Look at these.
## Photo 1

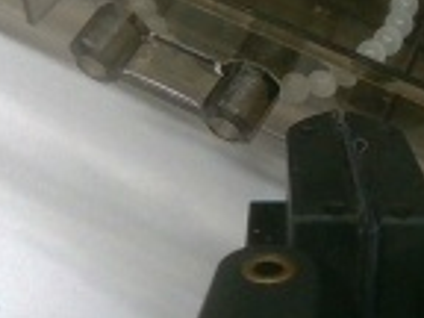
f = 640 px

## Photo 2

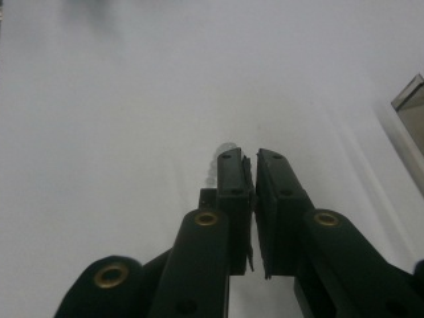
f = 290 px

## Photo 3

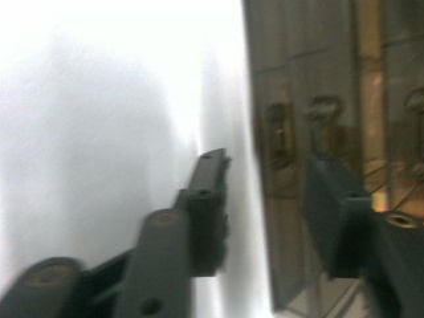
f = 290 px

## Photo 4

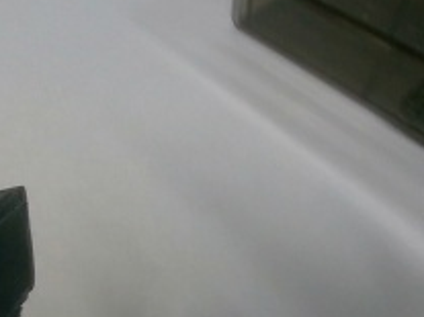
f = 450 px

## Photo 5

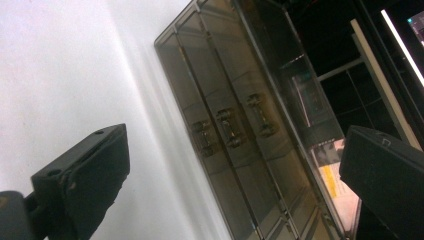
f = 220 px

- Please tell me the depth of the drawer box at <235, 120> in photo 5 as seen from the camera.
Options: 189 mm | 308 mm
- 189 mm
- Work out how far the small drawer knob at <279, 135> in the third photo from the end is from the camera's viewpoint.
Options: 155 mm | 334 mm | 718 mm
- 155 mm
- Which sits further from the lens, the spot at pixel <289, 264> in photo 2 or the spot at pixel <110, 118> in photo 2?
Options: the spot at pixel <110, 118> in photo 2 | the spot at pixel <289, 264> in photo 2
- the spot at pixel <110, 118> in photo 2
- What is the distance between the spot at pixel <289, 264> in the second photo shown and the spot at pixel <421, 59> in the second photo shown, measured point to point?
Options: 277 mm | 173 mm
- 277 mm
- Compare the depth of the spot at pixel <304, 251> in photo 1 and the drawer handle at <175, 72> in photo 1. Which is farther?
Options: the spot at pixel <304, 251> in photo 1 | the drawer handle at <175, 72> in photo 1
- the drawer handle at <175, 72> in photo 1
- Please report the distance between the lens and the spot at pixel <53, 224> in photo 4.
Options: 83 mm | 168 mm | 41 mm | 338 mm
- 168 mm
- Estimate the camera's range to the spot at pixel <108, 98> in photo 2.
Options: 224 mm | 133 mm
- 224 mm
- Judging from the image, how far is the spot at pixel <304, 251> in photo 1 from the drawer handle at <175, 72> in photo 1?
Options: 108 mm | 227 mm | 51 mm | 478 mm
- 51 mm
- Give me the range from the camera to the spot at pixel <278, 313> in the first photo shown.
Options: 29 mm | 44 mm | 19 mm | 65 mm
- 65 mm
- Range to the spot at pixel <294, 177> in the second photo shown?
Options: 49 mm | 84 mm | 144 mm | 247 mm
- 84 mm
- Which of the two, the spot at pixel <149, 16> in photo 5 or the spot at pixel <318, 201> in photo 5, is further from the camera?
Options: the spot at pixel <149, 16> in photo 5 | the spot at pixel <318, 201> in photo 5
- the spot at pixel <149, 16> in photo 5
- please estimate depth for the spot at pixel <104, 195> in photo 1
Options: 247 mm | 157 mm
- 157 mm
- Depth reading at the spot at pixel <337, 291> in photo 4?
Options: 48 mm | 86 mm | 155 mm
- 155 mm
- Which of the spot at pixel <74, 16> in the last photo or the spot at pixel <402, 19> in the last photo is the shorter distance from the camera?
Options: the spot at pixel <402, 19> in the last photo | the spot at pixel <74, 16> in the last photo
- the spot at pixel <74, 16> in the last photo
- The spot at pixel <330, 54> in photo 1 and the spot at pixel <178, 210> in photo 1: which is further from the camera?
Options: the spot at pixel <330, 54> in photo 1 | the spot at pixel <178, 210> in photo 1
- the spot at pixel <178, 210> in photo 1
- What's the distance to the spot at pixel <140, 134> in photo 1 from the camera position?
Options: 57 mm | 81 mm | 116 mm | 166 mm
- 166 mm
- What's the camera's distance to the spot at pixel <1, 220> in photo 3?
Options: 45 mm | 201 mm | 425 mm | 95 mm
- 95 mm
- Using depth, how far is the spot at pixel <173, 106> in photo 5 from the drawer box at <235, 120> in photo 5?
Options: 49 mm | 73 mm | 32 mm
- 73 mm
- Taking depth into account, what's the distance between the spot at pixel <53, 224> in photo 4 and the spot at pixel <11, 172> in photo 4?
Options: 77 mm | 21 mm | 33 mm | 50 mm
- 33 mm
